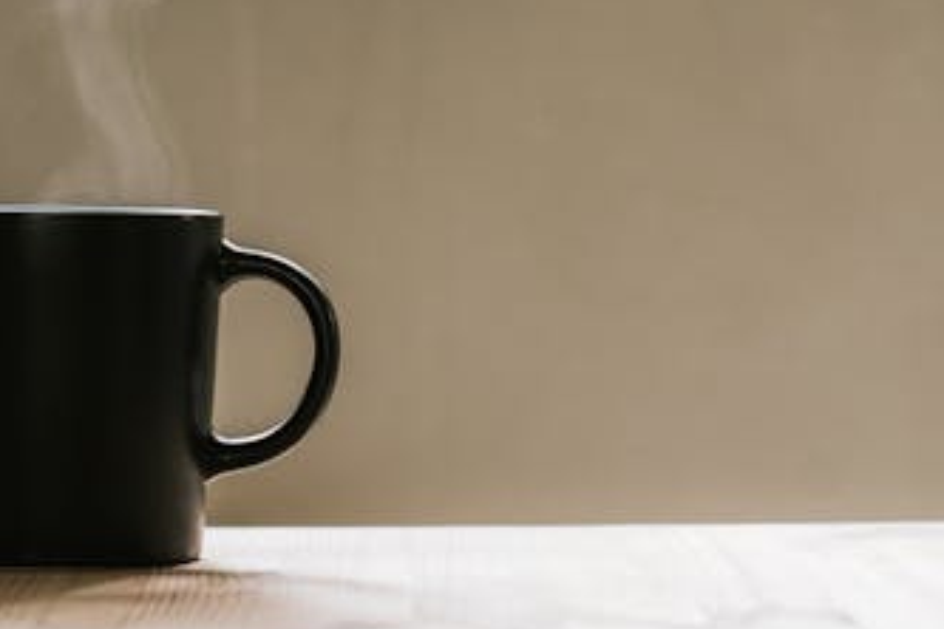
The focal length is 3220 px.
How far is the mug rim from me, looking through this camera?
Maybe 805 mm.
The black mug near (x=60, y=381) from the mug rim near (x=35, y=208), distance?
Roughly 44 mm in a straight line.
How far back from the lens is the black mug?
Close to 802 mm.
